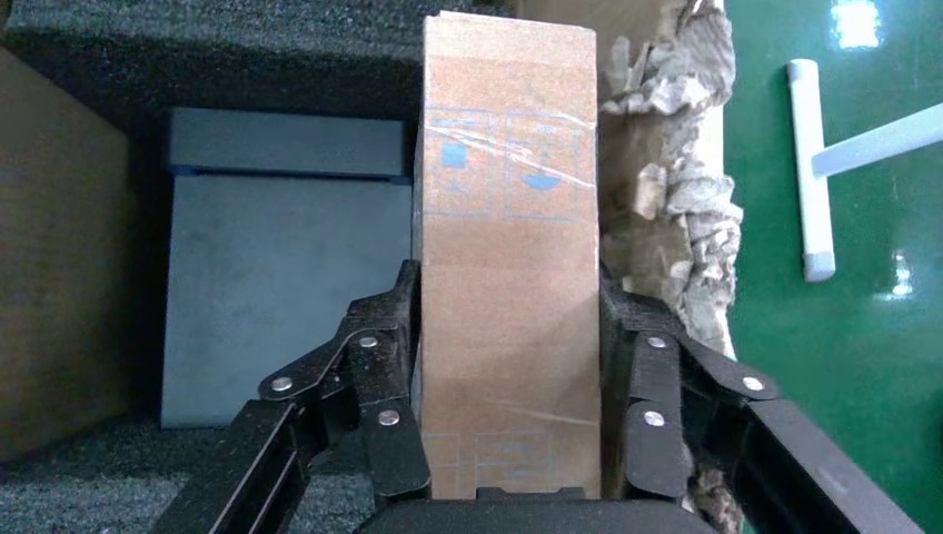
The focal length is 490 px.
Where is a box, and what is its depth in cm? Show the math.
Position in the image: (508, 100)
Edges: (422, 255), (598, 254)
Apparent span = √((598 − 422)² + (255 − 254)²) = 176 px
Real span ≈ 5.1 cm
Distance from the camera = focal length × real span ÷ apparent span = 490 × 5.1 ÷ 176 = 14.2 cm
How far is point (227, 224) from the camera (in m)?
0.337
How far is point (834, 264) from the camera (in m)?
1.131
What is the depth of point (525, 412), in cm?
13.5
